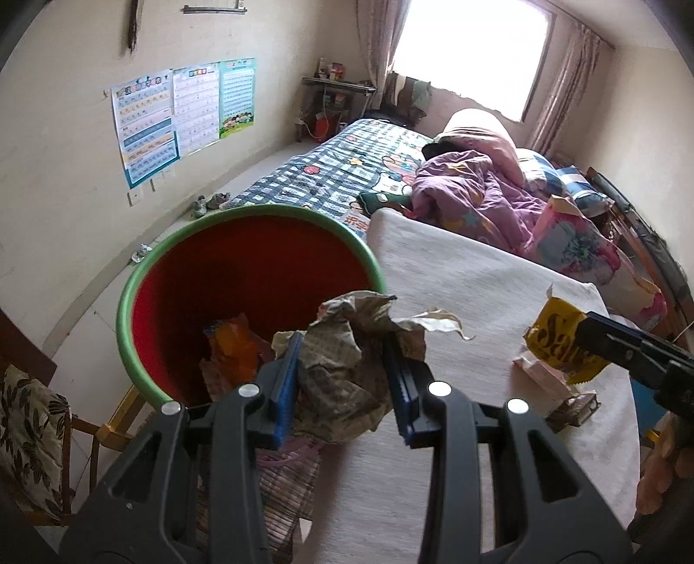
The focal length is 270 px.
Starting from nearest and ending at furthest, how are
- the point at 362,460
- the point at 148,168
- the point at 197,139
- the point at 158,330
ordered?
1. the point at 362,460
2. the point at 158,330
3. the point at 148,168
4. the point at 197,139

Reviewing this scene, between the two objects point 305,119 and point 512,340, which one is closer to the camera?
point 512,340

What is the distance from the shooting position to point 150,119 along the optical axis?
0.958 meters

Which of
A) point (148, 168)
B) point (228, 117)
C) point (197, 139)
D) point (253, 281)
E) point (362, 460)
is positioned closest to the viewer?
point (362, 460)

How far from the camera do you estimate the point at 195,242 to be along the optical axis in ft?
0.872

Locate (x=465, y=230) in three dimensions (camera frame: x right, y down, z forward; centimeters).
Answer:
(44.0, -15.4, 90.4)

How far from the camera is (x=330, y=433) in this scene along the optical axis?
9.0 cm

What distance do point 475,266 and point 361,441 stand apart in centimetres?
29.2

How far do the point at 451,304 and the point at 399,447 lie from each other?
181 millimetres

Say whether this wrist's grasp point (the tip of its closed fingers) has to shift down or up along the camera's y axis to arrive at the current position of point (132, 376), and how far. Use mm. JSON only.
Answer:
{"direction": "down", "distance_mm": 36}

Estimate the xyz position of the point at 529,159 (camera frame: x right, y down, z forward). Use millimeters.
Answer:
(1408, -864, 1550)

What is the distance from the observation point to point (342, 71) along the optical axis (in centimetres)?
233.5

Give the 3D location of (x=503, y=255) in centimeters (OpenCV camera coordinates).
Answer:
(26.9, -2.9, 39.9)

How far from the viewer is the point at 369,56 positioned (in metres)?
2.051

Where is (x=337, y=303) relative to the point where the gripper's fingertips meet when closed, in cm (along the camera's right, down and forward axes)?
(-0.3, -2.3, -2.7)

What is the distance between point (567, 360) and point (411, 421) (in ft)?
0.391

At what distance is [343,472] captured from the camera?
166 mm

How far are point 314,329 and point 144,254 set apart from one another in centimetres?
163.6

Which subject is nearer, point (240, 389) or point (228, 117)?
point (240, 389)

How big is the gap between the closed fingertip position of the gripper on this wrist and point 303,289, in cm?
20.6

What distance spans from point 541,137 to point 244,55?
109.12 inches

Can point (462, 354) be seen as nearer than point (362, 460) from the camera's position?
No

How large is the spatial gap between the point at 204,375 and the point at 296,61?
2.649 meters

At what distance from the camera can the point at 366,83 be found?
2.309 meters

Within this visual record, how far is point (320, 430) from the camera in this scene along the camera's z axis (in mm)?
90

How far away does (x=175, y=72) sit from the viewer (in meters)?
0.924

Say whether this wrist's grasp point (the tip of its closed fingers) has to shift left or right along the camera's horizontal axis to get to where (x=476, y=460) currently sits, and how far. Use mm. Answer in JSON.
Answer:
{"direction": "right", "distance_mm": 31}
